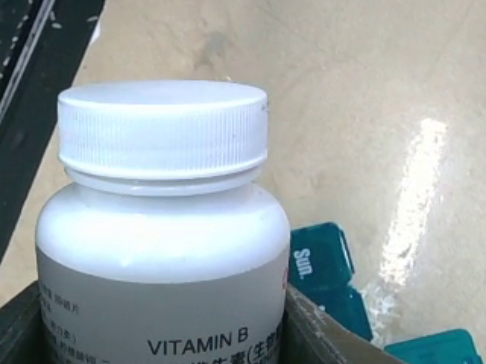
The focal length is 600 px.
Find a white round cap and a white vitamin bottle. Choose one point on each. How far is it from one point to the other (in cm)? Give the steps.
White round cap: at (166, 129), depth ≈ 9.6 cm
White vitamin bottle: at (163, 247), depth ≈ 9.9 cm
Gap in the image plane ≈ 1.9 cm
Depth gap = 9.9 − 9.6 = 0.3 cm
Distance = √(gap in the image plane² + depth gap²) = √(1.9² + 0.3²) = 1.9 cm
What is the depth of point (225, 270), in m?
0.100
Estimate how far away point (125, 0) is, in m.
0.342
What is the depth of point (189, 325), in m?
0.101
